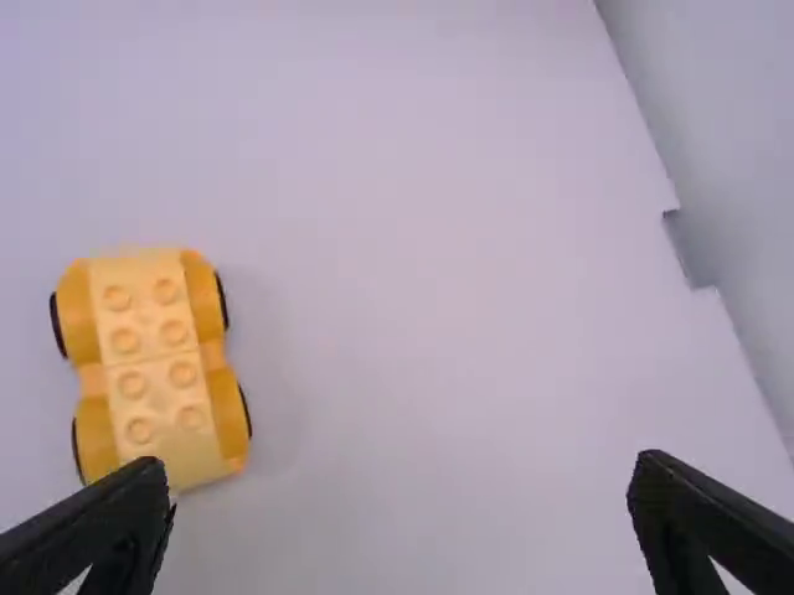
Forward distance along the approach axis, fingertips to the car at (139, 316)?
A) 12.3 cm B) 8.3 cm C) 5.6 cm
B) 8.3 cm
